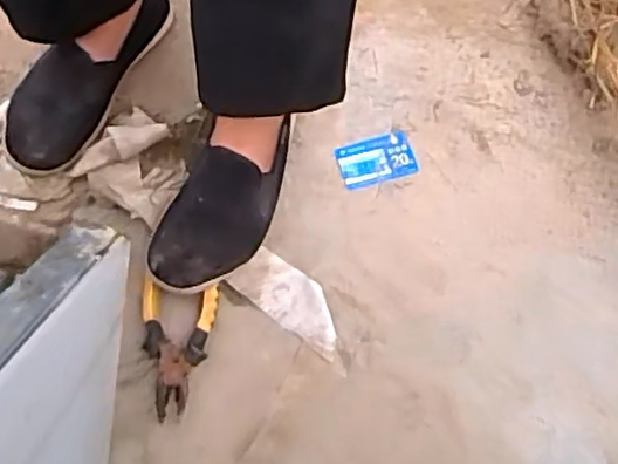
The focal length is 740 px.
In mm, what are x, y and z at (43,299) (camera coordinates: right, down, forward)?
(-108, 27, 304)

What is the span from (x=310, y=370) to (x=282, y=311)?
69mm

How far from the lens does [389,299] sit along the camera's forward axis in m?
0.801

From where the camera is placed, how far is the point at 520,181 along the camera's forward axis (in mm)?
859

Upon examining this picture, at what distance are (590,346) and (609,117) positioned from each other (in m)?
0.274

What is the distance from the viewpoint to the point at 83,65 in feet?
2.702

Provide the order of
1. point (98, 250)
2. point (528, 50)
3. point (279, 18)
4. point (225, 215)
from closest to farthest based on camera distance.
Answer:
point (98, 250) → point (279, 18) → point (225, 215) → point (528, 50)

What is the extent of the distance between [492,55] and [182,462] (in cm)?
59.1

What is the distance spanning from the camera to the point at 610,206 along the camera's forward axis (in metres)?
0.845

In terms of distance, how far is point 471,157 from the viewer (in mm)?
866

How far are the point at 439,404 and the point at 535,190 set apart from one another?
278 millimetres

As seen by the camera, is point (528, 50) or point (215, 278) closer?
point (215, 278)

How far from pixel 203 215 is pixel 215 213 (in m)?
0.013

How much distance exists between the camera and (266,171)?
2.555ft

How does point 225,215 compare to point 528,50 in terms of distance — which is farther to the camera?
point 528,50

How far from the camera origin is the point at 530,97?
35.18 inches

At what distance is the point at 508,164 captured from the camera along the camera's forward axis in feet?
2.833

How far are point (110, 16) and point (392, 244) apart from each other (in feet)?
1.305

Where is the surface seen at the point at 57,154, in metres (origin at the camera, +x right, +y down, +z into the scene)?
(-0.277, -0.086, 0.819)

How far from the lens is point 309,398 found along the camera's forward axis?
29.75 inches

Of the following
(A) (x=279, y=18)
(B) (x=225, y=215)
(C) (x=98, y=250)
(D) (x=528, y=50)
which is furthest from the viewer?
(D) (x=528, y=50)

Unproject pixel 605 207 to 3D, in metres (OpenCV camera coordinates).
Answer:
(0.341, -0.028, 0.845)
